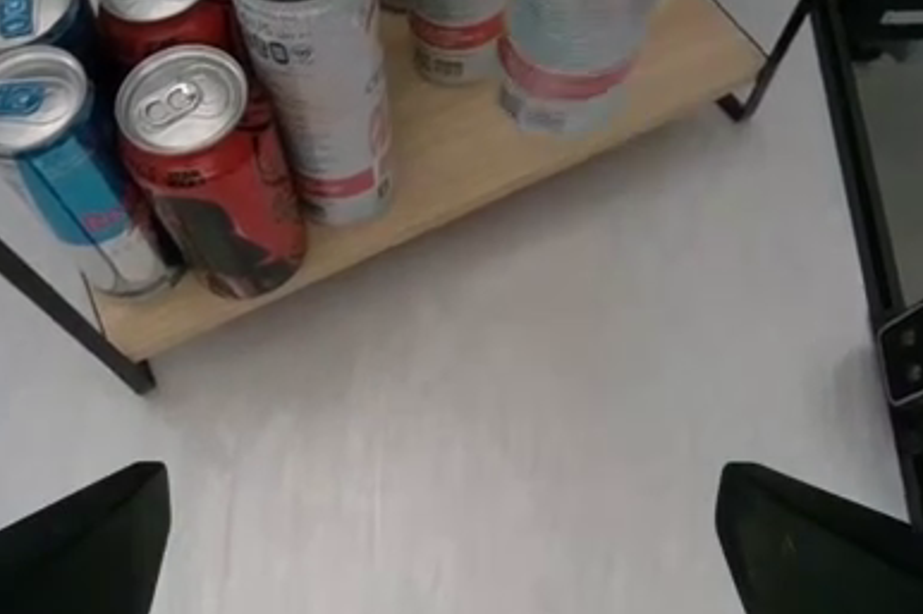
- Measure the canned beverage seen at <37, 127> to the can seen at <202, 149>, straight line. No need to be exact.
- roughly 6 cm
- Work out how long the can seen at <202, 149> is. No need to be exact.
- roughly 12 cm
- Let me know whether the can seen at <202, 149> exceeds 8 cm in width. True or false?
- false
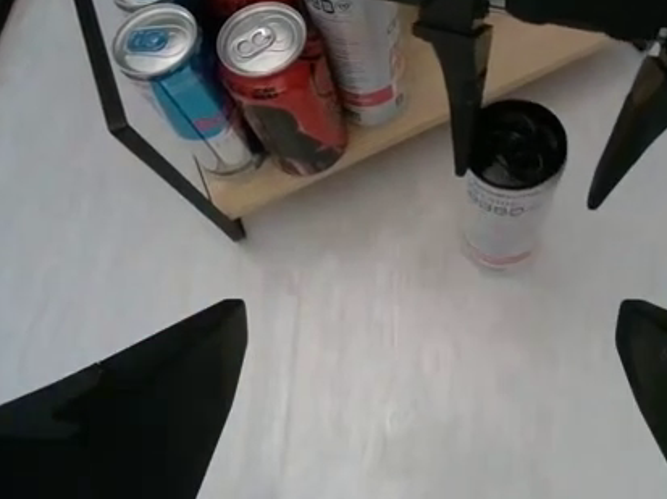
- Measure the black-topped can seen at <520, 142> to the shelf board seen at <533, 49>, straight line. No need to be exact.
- roughly 19 cm
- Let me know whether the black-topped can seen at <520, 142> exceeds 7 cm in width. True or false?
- false
